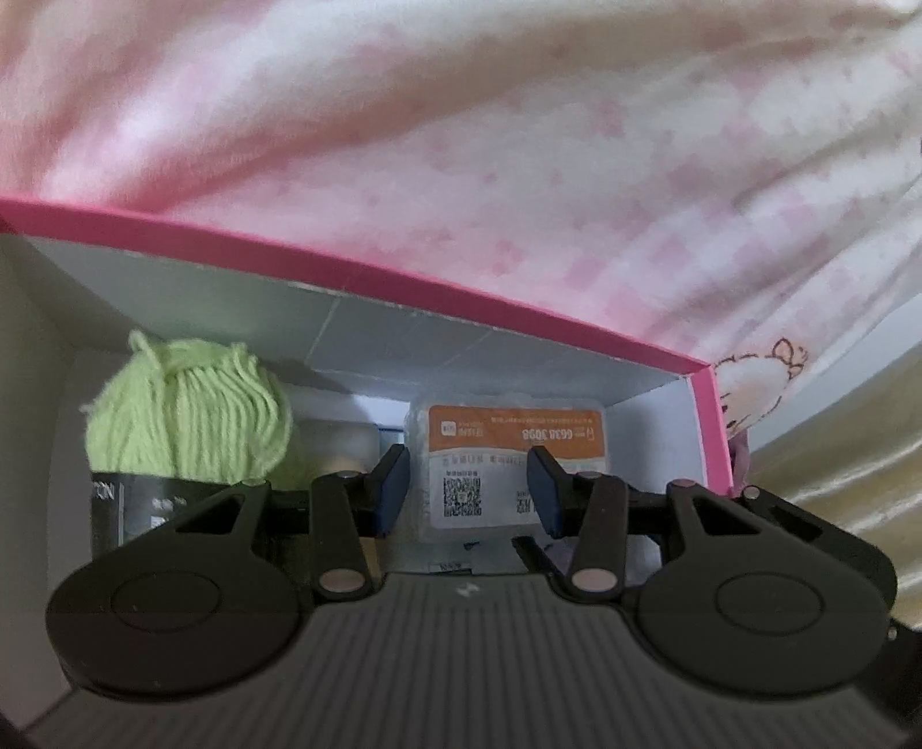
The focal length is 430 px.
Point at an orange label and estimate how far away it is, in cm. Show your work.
Pixel: (574, 435)
Endpoints: (516, 450), (517, 408)
Size in pixels = √((517 − 516)² + (450 − 408)²) = 42 px
Real size ≈ 1.6 cm
Distance = focal length × real size ÷ size in pixels = 430 × 1.6 ÷ 42 = 16.4 cm
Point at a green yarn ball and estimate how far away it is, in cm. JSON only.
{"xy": [190, 409], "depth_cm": 10.3}
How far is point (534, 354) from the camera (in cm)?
15.4
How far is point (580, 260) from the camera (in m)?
0.163
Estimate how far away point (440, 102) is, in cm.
10.9
